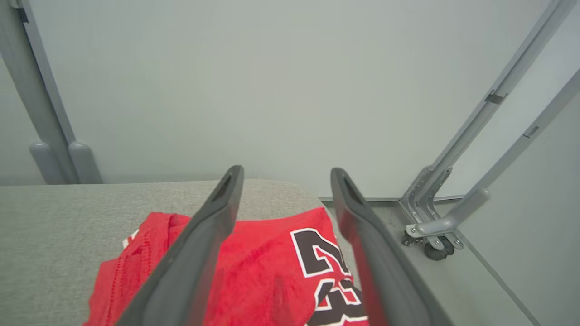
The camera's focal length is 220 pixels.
**What is the distance between the camera and the garment at (272, 263)?
(A) 9.9 centimeters
(B) 18.3 centimeters
(C) 5.3 centimeters**
(B) 18.3 centimeters

**In this image, which is closer: the spot at pixel (89, 22) or the spot at pixel (435, 222)?
(A) the spot at pixel (435, 222)
(B) the spot at pixel (89, 22)**
(B) the spot at pixel (89, 22)

**How far away does the spot at pixel (462, 222) sit from the point where this was shot?
(A) 71.1 centimeters
(B) 131.5 centimeters**
(A) 71.1 centimeters

**Work out how far the spot at pixel (226, 13) is from the camera's viewpoint.
(A) 115.8 centimeters
(B) 65.9 centimeters
(C) 37.5 centimeters
(D) 21.4 centimeters**
(C) 37.5 centimeters

